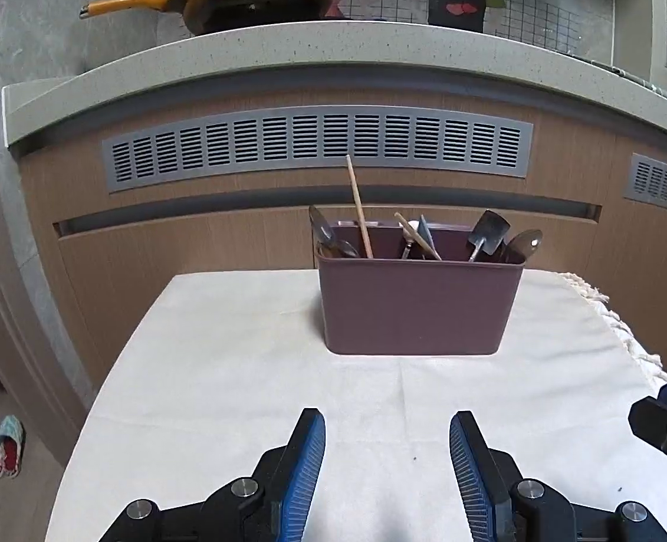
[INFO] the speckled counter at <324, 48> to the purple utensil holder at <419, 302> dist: 11.8 inches
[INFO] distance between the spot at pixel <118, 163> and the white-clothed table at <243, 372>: 13.8 inches
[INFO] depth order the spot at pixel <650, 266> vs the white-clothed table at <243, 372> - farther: The spot at pixel <650, 266>
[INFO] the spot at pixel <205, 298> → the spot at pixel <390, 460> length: 12.4 inches
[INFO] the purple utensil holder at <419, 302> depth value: 12.2 inches
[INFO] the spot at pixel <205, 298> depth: 17.6 inches
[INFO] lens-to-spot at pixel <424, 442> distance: 9.7 inches
